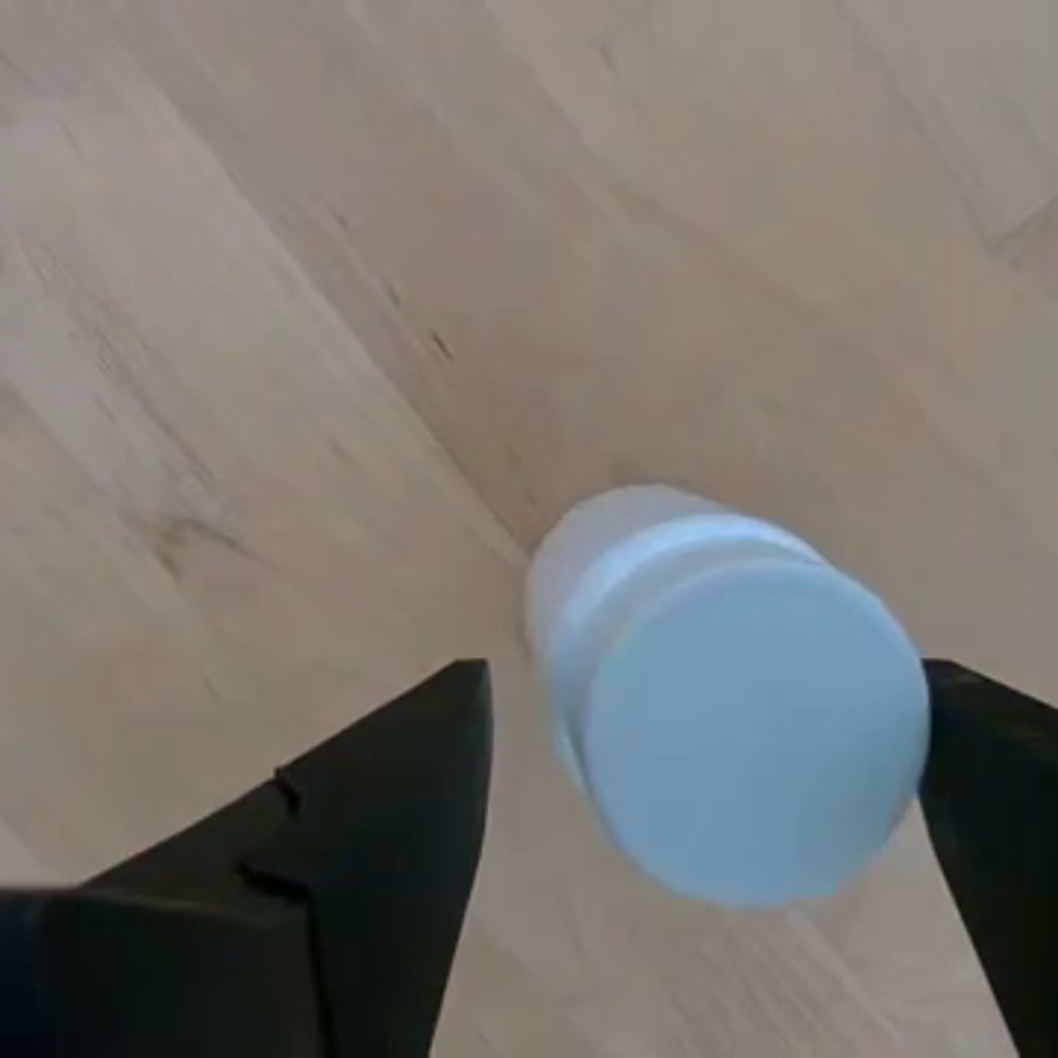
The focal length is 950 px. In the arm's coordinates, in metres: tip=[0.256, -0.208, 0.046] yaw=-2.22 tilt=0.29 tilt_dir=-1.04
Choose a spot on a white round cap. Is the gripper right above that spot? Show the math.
White round cap: at (753, 718)
Spot straight below the gripper: (696, 692)
Gap right in the picture ≈ 0.002 m
Gap up in the picture ≈ 0.003 m
Picture right, in the arm's axes = (cos(yaw), sin(yaw)) = (cos(-2.22), sin(-2.22)) = (-0.605, -0.797)
Picture up, in the arm's axes = (-sin(yaw), cos(yaw)) = (0.797, -0.605)
Move = gap right × picture right + gap up × picture up = 0.002 × (-0.605, -0.797) + 0.003 × (0.797, -0.605) = (0.001, -0.003) m
New position = tip + move = (0.256, -0.208) + (0.001, -0.003) = (0.257, -0.211) m
Length of the move = √(0.001² + (-0.003)²) = 0.003 m
Lined up (within 0.02 m)? 0.003 < 0.02, so yes
